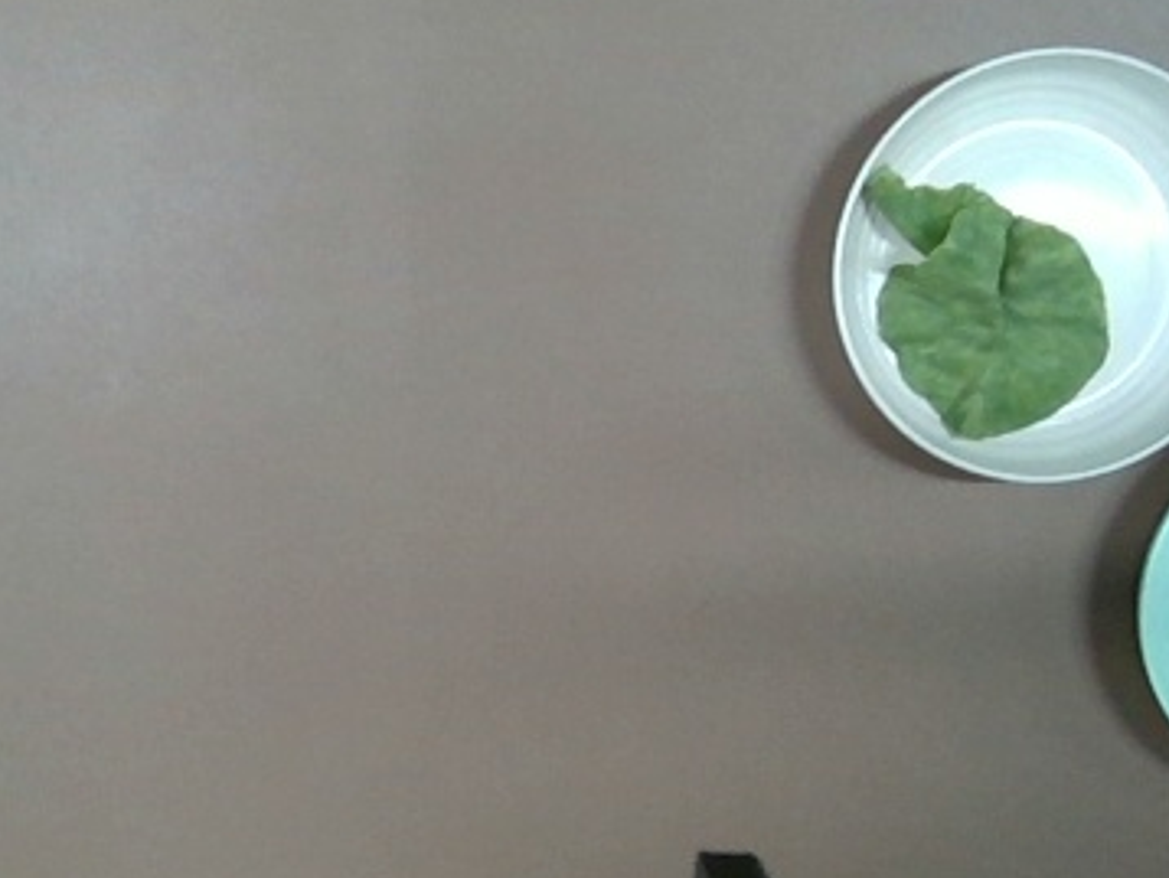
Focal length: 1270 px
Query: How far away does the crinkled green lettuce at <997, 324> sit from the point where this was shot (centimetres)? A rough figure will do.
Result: It's 59 centimetres away.
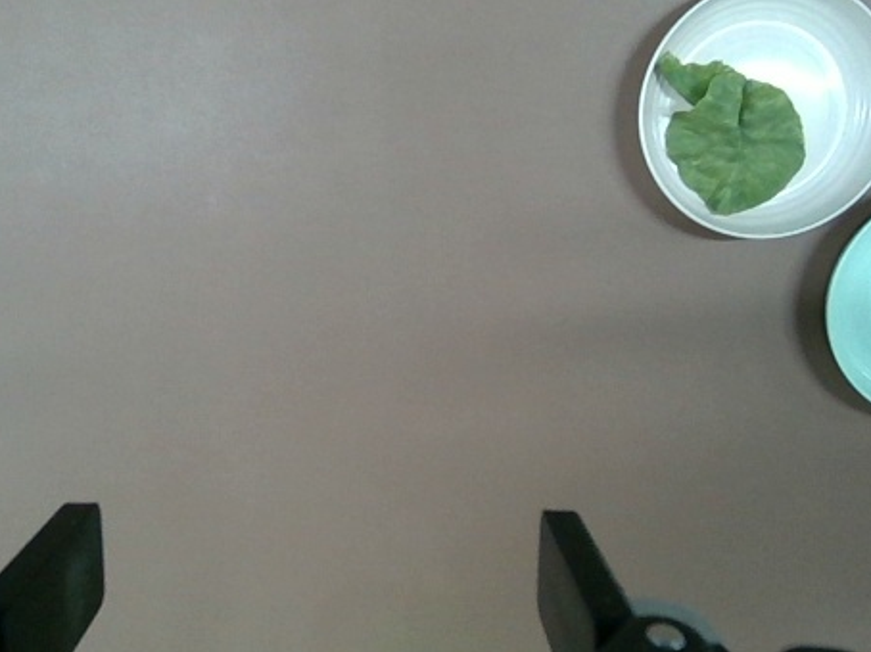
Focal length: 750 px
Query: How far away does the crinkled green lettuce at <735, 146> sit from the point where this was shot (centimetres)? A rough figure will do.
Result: It's 58 centimetres away.
